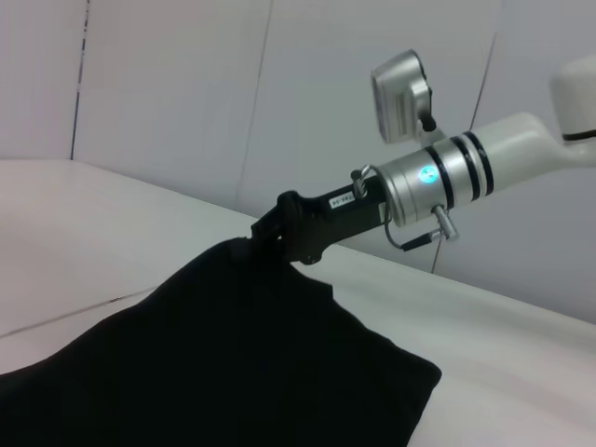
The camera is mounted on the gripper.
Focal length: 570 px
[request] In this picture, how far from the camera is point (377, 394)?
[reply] Approximately 17.5 in.
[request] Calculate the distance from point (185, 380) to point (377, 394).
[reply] My estimate is 5.9 in.
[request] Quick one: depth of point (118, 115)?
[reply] Point (118, 115) sits about 43.6 in away.
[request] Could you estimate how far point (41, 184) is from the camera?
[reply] It's roughly 36.2 in from the lens.
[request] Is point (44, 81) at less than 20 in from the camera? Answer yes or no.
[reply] no
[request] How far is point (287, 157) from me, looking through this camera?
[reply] I'd estimate 38.8 in.
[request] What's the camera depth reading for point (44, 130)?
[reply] Close to 42.8 in.
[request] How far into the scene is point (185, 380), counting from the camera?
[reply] Point (185, 380) sits about 16.0 in away.
